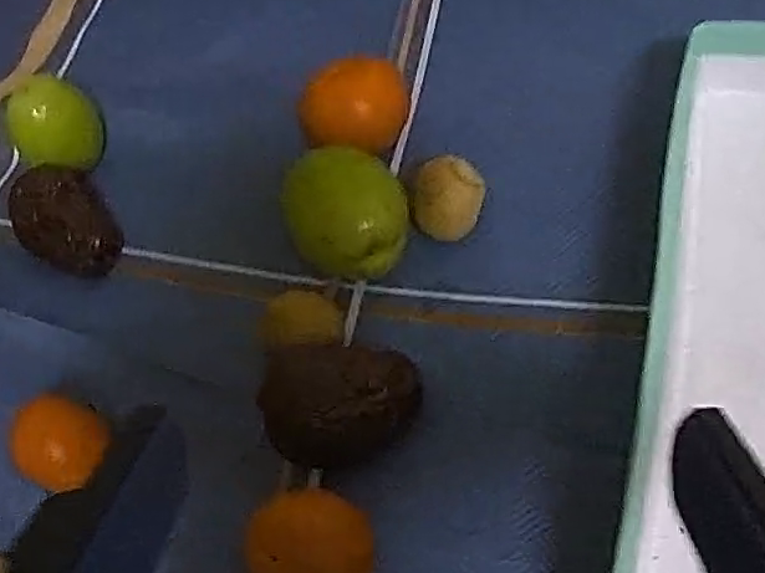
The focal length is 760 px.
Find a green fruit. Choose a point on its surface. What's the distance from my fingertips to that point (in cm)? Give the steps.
Where the fingertips would meet: at (427, 424), depth ≈ 12.9 cm
Green fruit: at (346, 211), depth ≈ 22.6 cm
Forward = object depth - fingertip depth = 22.6 - 12.9 = 9.7 cm
Right of the fingertips ≈ -2.3 cm
Down from the fingertips ≈ -3.7 cm
Total distance = √(forward² + right² + down²) = √(9.7² + (-2.3)² + (-3.7)²) = 10.6 cm
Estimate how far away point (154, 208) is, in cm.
28.9
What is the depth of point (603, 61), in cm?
26.7
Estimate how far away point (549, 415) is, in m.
0.205
